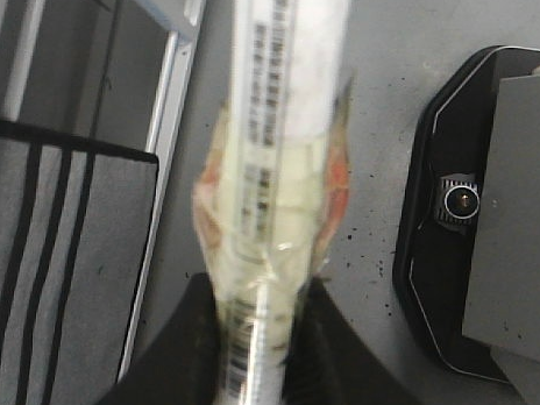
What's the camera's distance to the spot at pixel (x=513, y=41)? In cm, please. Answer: Approximately 98.2cm.
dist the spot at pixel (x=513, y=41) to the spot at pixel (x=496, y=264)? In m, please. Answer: Around 0.443m, point to point.
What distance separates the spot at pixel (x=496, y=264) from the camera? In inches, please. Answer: About 29.6in.
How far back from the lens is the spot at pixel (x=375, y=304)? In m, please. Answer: It's roughly 1.019m from the lens.
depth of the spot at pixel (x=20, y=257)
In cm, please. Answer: 39.0cm, roughly.
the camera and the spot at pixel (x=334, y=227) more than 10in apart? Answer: Nope.
